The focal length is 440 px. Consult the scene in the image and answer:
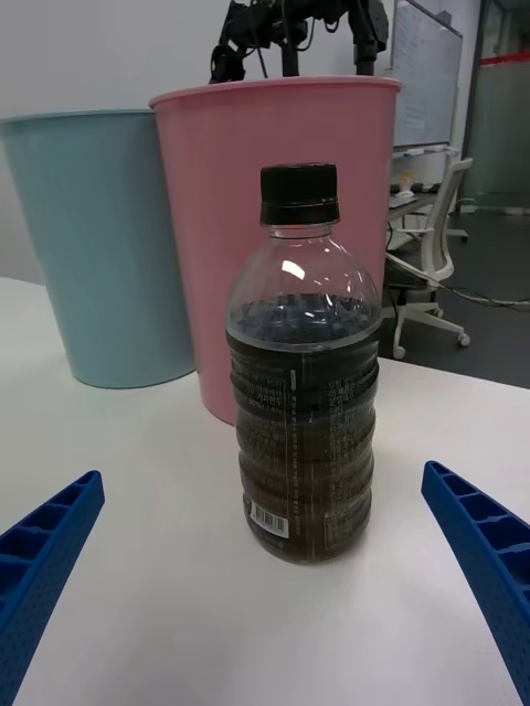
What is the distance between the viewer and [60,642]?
18.6cm

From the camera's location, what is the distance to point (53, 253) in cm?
34.4

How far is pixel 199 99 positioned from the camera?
0.228 m

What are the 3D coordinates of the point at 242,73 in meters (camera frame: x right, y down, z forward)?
(-0.039, -0.608, 0.920)

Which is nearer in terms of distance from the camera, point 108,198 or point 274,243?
point 274,243

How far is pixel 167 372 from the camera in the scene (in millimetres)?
395

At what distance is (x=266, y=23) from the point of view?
775 millimetres

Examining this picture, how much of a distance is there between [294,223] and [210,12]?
7.363 ft

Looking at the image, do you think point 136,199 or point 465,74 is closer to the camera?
point 136,199

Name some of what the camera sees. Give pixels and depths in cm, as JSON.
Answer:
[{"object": "whiteboard", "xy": [426, 72], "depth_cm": 333.9}]

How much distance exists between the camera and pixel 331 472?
0.189 meters

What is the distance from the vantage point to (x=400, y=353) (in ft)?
7.263

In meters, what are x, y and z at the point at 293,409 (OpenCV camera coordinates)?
(0.013, 0.021, 0.175)

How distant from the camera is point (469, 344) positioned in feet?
7.587

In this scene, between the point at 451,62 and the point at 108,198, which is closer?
the point at 108,198

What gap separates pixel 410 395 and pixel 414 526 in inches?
5.52

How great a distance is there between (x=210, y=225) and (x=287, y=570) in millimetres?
196

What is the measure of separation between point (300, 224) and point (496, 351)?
7.836 ft
